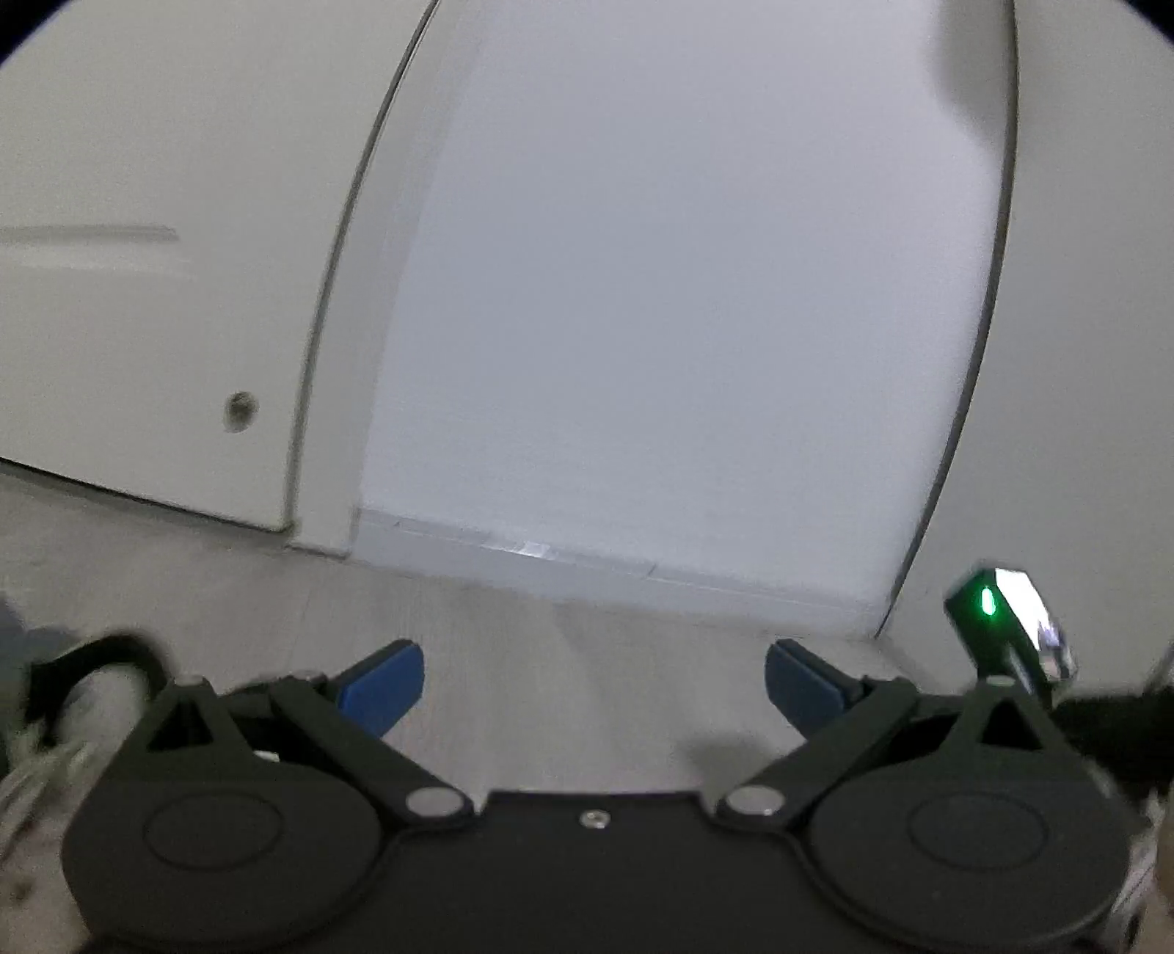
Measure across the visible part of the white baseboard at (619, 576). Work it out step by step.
Real size ≈ 5.3 cm
Edge pixels: (614, 604), (622, 560)
Size in the image = √((622 - 614)² + (604 - 560)²) = 45 px
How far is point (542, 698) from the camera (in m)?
0.437
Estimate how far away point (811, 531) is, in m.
0.681
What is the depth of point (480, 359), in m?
0.538
